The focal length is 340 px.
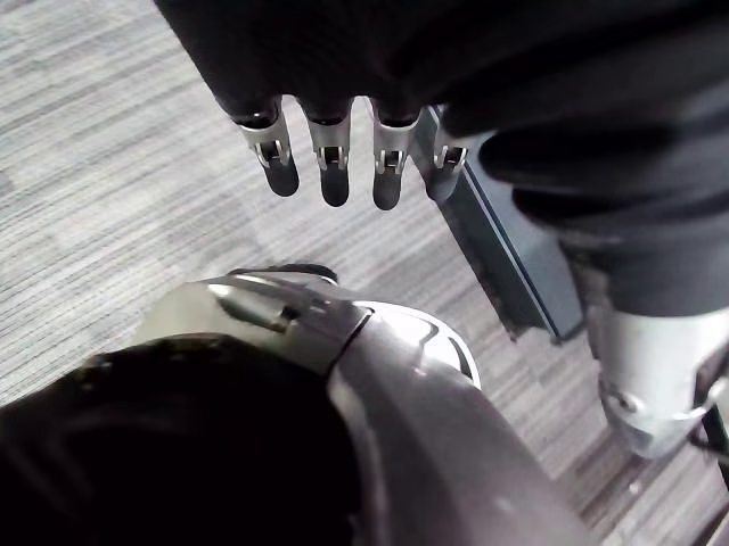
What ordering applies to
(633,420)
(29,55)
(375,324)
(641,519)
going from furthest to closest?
(641,519)
(29,55)
(375,324)
(633,420)

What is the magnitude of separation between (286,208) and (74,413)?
0.508 meters

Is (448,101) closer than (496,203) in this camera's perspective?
Yes

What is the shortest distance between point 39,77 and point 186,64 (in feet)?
0.652

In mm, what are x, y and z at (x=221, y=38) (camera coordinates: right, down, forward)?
(-31, -49, 70)

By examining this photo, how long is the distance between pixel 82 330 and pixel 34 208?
18.3 centimetres

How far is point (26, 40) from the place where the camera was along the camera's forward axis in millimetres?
476

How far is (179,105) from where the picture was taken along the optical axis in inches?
21.09

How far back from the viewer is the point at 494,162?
0.077m

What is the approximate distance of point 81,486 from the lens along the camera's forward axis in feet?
0.315

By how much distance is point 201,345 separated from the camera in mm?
141

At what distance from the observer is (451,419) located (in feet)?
0.396

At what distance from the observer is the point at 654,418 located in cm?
9.6

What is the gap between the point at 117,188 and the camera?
0.515 m

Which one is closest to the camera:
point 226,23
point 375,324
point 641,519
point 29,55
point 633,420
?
point 226,23

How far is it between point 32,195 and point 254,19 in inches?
24.75

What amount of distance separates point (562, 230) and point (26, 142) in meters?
0.694

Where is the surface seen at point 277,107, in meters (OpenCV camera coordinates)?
(-0.030, -0.054, 0.106)

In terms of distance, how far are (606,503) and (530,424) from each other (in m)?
0.285

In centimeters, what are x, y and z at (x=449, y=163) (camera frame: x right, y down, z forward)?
(2.9, -4.7, 13.5)

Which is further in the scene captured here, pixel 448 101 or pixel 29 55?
pixel 29 55

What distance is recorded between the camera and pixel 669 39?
4.4 centimetres

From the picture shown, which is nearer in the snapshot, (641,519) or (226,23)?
(226,23)
